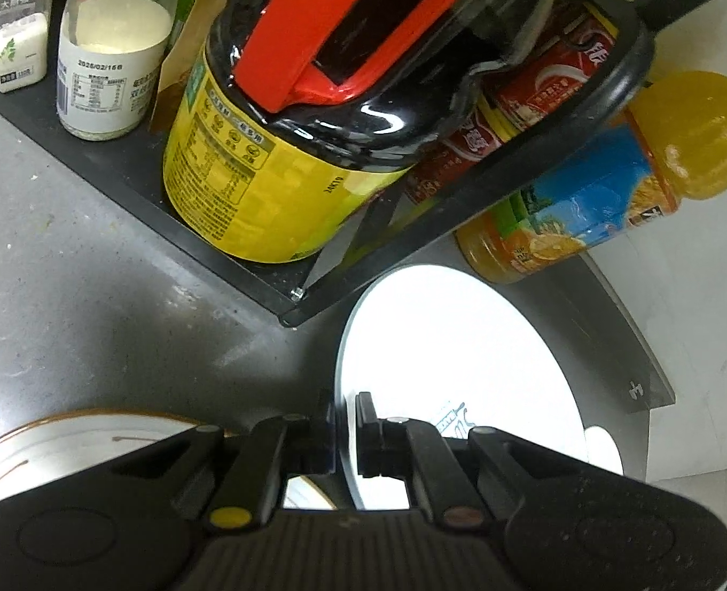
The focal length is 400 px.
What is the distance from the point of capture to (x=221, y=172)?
0.413 ft

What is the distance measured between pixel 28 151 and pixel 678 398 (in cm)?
77.6

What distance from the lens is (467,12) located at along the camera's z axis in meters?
0.083

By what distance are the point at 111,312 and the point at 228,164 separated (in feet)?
0.291

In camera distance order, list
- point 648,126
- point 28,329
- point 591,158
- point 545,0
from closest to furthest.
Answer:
point 545,0 → point 28,329 → point 648,126 → point 591,158

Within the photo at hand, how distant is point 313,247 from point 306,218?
3.3 centimetres

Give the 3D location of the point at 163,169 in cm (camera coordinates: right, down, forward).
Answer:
(-9.1, -5.8, 15.8)

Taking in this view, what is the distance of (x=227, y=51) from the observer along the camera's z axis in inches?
3.96

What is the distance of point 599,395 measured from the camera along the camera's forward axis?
1.236ft

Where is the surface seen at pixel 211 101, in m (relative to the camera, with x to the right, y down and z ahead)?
(-0.048, -0.062, 0.108)

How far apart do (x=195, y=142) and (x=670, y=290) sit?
440mm

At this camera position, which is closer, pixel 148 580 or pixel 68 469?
pixel 148 580

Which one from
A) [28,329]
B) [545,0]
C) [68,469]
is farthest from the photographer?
[28,329]

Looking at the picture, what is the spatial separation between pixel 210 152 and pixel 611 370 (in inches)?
18.95

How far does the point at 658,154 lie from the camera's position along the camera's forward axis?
169 mm

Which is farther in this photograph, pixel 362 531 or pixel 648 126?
pixel 648 126

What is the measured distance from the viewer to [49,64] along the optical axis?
0.451 feet

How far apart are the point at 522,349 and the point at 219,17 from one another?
22.3 cm

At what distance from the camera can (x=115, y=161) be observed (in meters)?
0.155

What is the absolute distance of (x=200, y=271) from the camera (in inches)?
7.14

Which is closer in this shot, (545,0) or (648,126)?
(545,0)

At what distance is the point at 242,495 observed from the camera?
0.064 meters

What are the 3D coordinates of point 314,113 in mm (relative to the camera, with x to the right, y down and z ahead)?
(-14, -53, 107)
